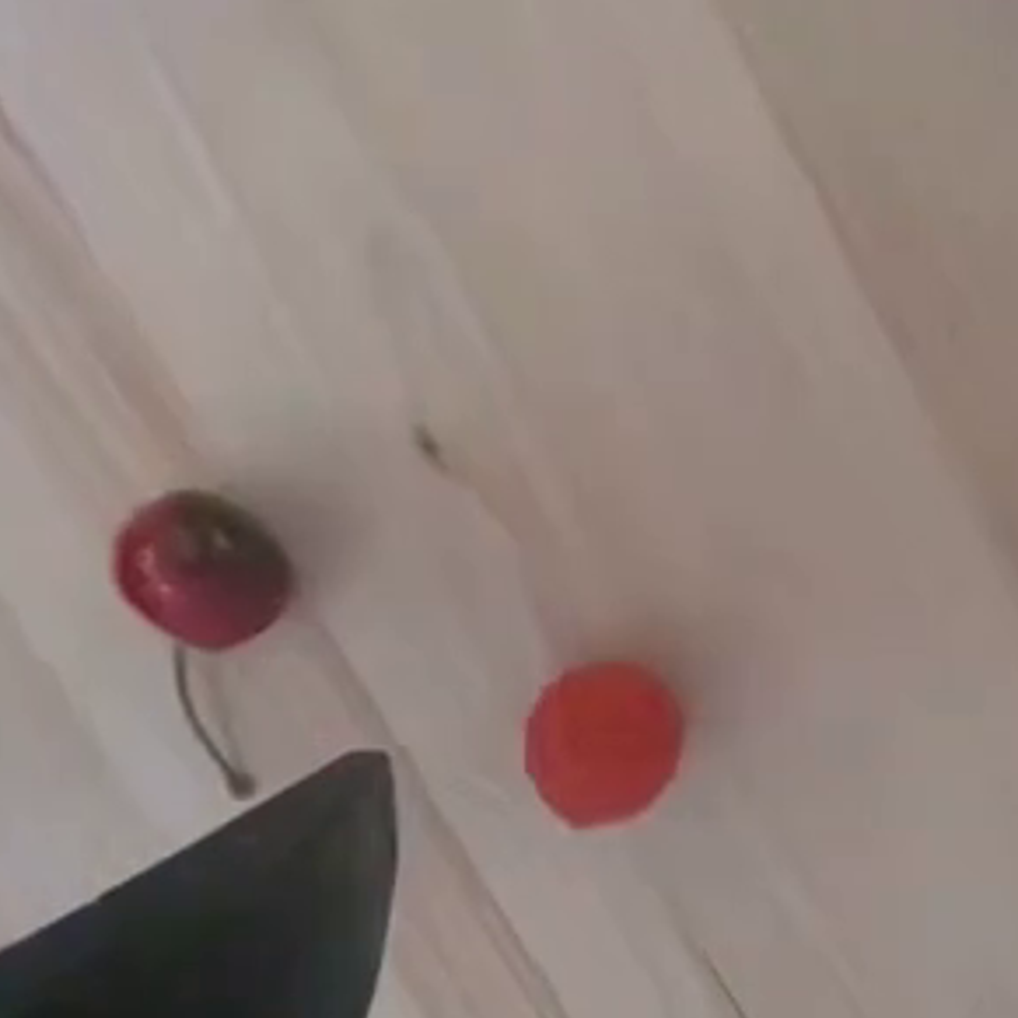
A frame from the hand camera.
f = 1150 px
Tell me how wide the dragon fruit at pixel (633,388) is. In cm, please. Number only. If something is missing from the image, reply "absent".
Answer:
absent
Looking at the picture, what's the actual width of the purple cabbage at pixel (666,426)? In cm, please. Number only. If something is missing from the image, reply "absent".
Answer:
absent
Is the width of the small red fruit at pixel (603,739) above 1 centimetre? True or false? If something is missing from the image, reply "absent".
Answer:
True.
